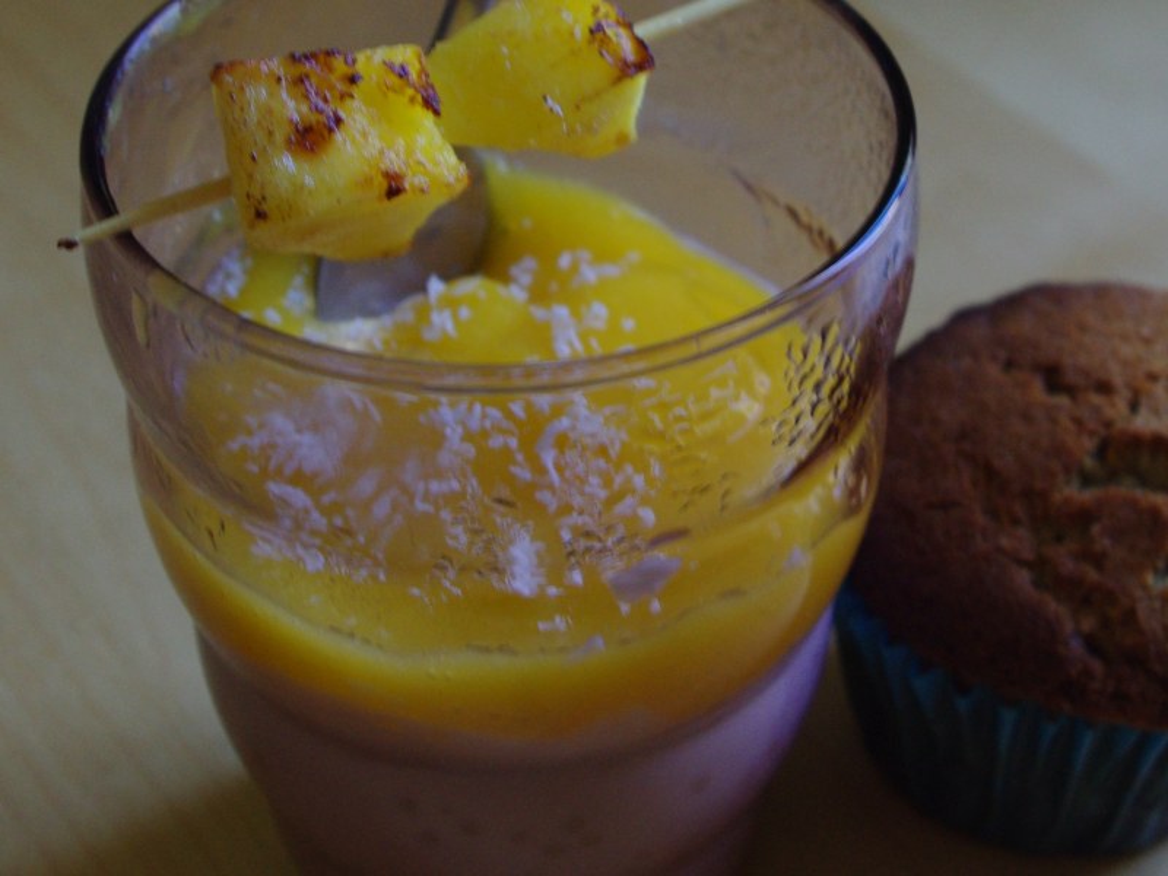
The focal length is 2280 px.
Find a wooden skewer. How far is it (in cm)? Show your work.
Pixel: (151, 212)
Opposite edges: (57, 246), (229, 184)
Span in the image = sqrt((229 - 57)^2 + (246 - 184)^2) = 183 px
Physical span: about 1.7 cm
Depth = focal length * physical span / span in the image = 2280 * 1.7 / 183 = 21.2 cm
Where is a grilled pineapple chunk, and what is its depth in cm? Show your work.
Pixel: (335, 151)
Opposite edges: (221, 121), (466, 183)
Span in the image = sqrt((466 - 221)^2 + (183 - 121)^2) = 253 px
Physical span: about 2.4 cm
Depth = focal length * physical span / span in the image = 2280 * 2.4 / 253 = 21.6 cm
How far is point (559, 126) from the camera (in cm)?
22.7
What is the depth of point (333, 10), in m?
0.27
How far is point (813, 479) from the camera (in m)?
0.24
